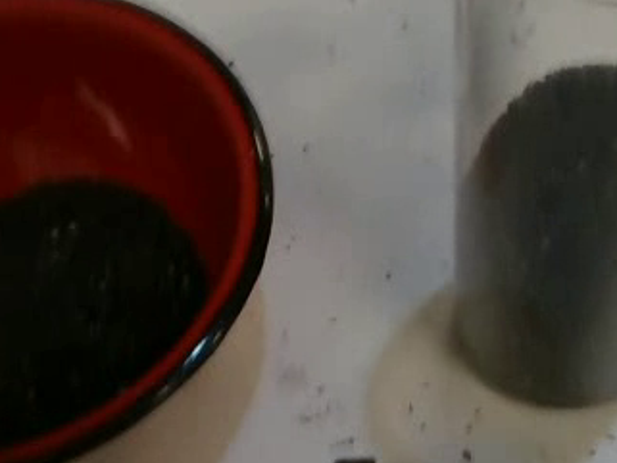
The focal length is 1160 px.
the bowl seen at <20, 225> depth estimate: 14.9 in
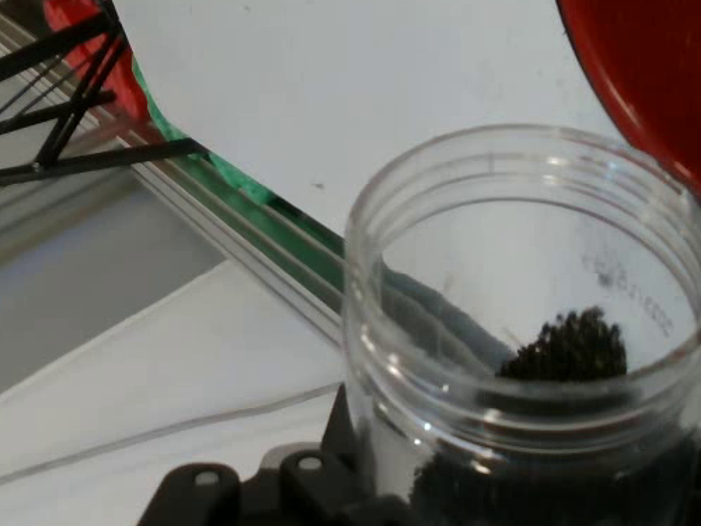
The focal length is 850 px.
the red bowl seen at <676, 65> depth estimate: 8.8 in
